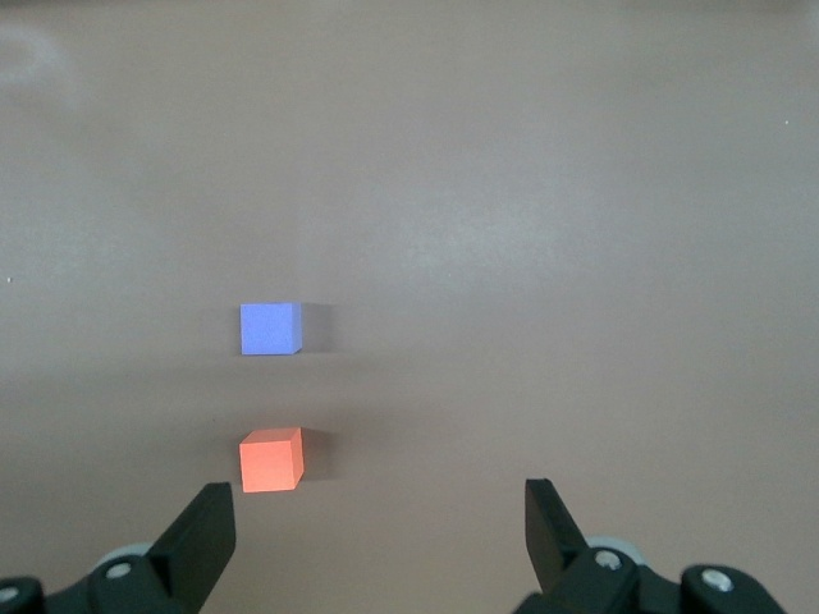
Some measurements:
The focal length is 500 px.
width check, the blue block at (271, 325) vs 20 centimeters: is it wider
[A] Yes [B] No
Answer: [B]
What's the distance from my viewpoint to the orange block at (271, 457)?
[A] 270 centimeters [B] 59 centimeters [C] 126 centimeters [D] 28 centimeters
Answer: [B]
